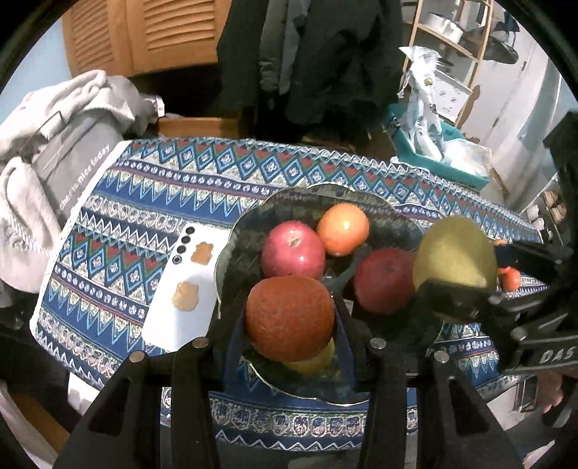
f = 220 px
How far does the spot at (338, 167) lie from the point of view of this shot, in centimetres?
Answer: 33.5 cm.
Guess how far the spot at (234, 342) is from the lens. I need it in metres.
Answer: 0.082 m.
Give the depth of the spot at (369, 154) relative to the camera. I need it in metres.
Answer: 0.628 m.
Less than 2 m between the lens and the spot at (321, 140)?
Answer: Yes.
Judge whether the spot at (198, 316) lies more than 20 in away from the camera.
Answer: No.
